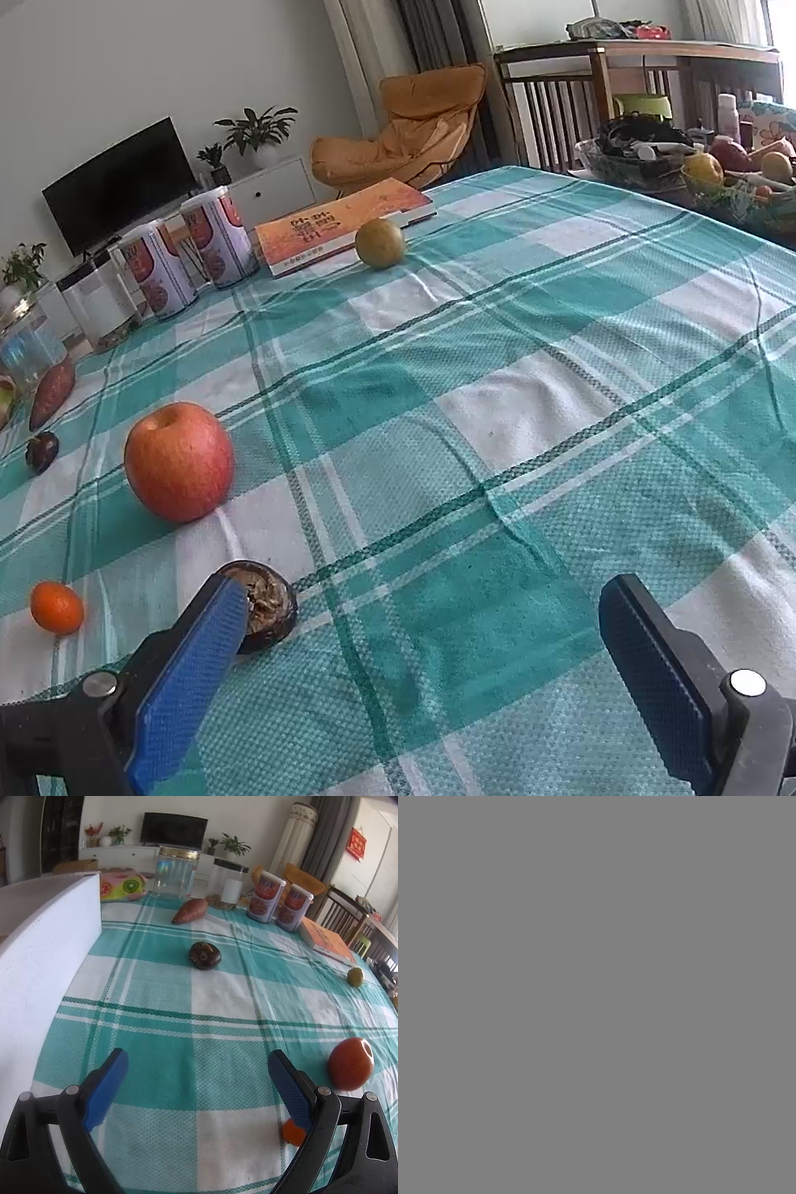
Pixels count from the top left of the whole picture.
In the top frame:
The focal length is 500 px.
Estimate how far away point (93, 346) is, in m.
0.555
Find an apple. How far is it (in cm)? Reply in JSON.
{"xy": [178, 461], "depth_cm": 24.5}
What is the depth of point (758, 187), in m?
0.468
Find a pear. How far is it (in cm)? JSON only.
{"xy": [379, 241], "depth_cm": 44.2}
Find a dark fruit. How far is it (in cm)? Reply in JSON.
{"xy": [266, 604], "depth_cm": 19.1}
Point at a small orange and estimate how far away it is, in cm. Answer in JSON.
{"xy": [56, 608], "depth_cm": 21.2}
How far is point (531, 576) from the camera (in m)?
0.192
